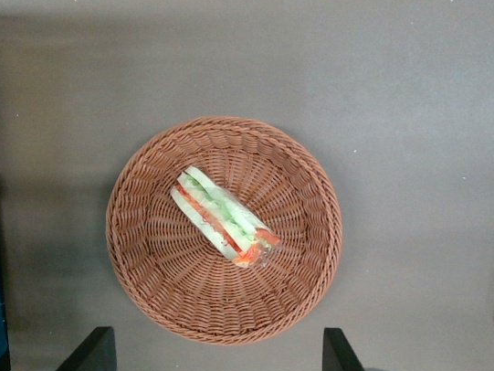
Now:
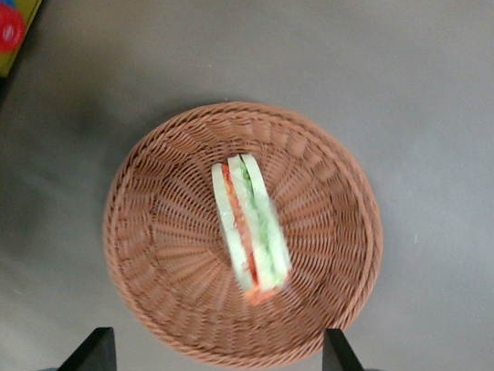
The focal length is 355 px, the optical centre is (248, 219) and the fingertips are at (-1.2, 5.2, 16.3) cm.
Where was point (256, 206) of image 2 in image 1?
[212, 198]
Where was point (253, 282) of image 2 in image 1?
[236, 251]
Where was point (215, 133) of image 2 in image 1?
[157, 167]
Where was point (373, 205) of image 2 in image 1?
[298, 146]
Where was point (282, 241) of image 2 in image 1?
[243, 211]
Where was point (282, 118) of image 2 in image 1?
[193, 126]
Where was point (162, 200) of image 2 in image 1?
[153, 239]
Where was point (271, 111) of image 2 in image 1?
[182, 126]
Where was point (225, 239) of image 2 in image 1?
[203, 234]
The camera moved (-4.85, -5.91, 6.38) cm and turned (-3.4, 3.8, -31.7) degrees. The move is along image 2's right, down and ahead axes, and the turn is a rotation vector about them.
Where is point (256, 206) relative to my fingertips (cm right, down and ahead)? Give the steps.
Match in image 1: (212, 198)
Lens distortion: small
With the camera's turn undone = (212, 198) rotated by (3.4, -3.8, 31.7) degrees = (211, 155)
Parallax in y = 155 - 206 = -51 px
Pixels from centre = 155 - 219 = -64 px
Depth = (focal length × move down - pixels from centre × move ahead) / parallax = (355 × (-5.91) - (-64) × 6.38) / (-51) = (-2098.05 - (-408.32)) / (-51) = -1689.73 / (-51) = 33.1 cm
Right of the camera = (x - centre x) × depth / focal length = (256 - 248) × 33.1 / 355 = 0.7 cm
Down from the camera = (y - centre y) × depth / focal length = (206 - 219) × 33.1 / 355 = -1.2 cm
From the fingertips = (right, down, depth) - fingertips = (0.7, -1.2, 33.1) - (-1.2, 5.2, 16.3) = (1.9, -6.4, 16.8) cm
Between the fingers? no
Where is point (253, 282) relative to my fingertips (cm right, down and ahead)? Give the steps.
Match in image 1: (236, 251)
Lens distortion: small
With the camera's turn undone = (236, 251) rotated by (3.4, -3.8, 31.7) degrees = (204, 214)
Parallax in y = 214 - 282 = -68 px
Pixels from centre = 214 - 219 = -5 px
Depth = (focal length × move down - pixels from centre × move ahead) / parallax = (355 × (-5.91) - (-5) × 6.38) / (-68) = (-2098.05 - (-31.9)) / (-68) = -2066.15 / (-68) = 30.4 cm
Right of the camera = (x - centre x) × depth / focal length = (253 - 248) × 30.4 / 355 = 0.4 cm
Down from the camera = (y - centre y) × depth / focal length = (282 - 219) × 30.4 / 355 = 5.4 cm
From the fingertips = (right, down, depth) - fingertips = (0.4, 5.4, 30.4) - (-1.2, 5.2, 16.3) = (1.6, 0.2, 14.1) cm
Between the fingers? no
